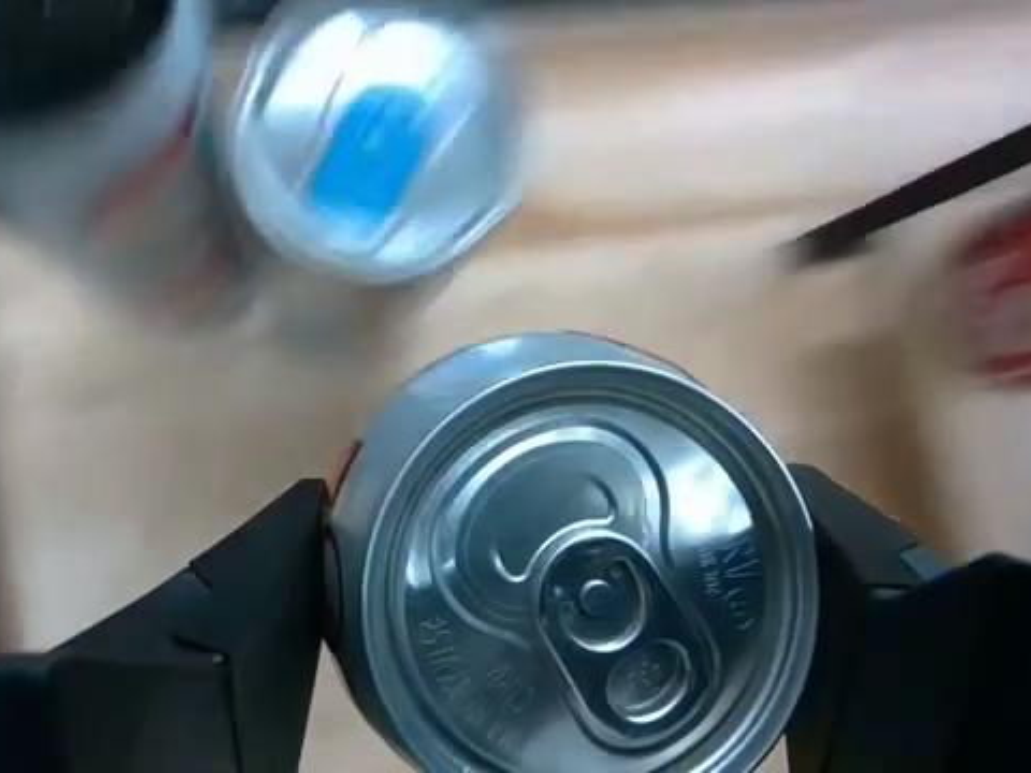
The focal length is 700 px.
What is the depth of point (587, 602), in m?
0.080
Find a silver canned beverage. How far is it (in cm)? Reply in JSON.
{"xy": [59, 127], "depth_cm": 10.0}
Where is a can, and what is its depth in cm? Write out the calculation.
Position in the image: (372, 114)
Endpoints: (226, 170), (518, 170)
Size in the image = 518 - 226 = 292 px
Real size ~ 5.4 cm
Depth = focal length * real size / size in the image = 700 * 5.4 / 292 = 12.9 cm
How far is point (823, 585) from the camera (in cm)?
7.3
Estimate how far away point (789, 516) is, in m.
0.080
